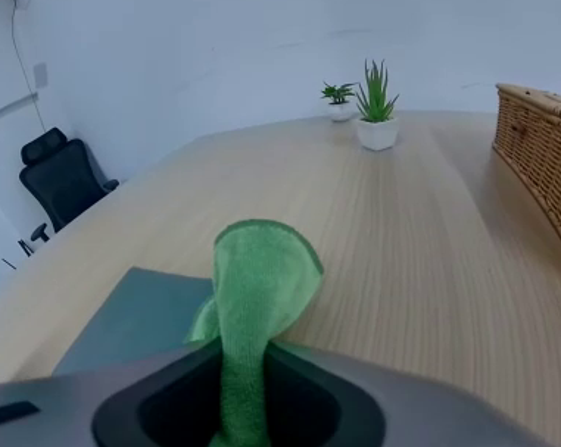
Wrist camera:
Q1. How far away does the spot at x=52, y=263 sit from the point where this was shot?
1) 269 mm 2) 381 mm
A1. 1

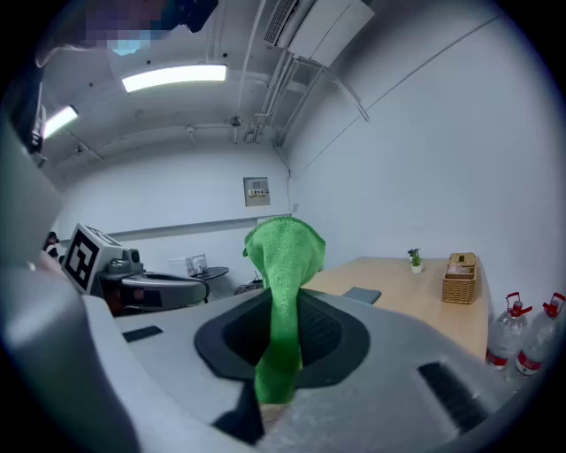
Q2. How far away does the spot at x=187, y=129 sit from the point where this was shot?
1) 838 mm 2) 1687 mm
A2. 2

